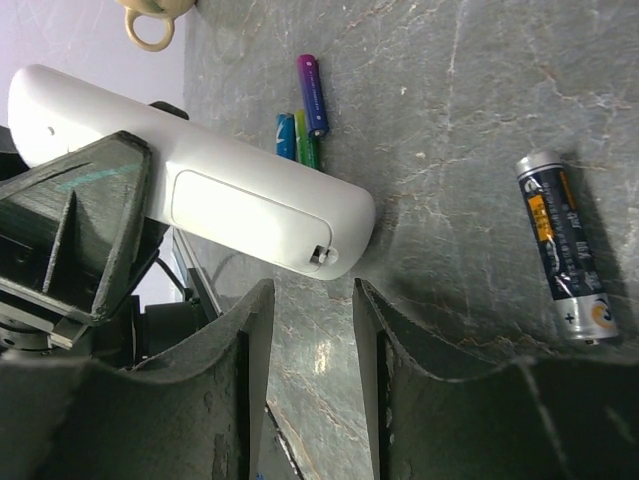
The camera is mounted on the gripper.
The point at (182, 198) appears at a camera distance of 0.143m.
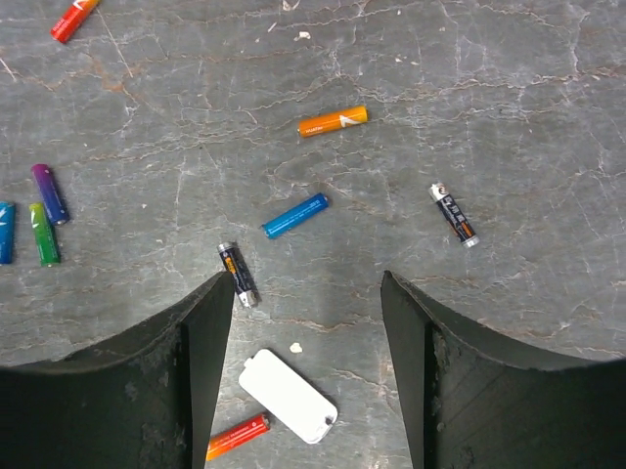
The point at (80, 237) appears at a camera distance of 0.256m.
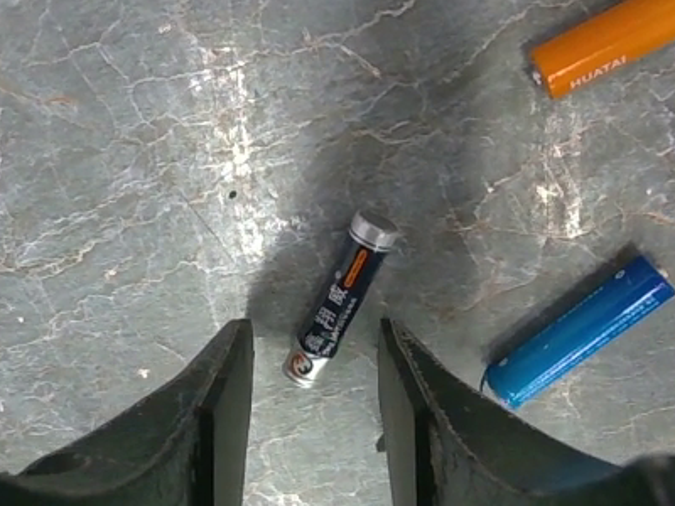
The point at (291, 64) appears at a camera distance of 0.134m.
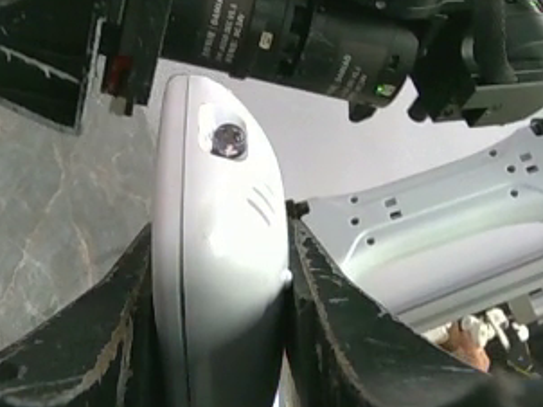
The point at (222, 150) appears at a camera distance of 0.101m.
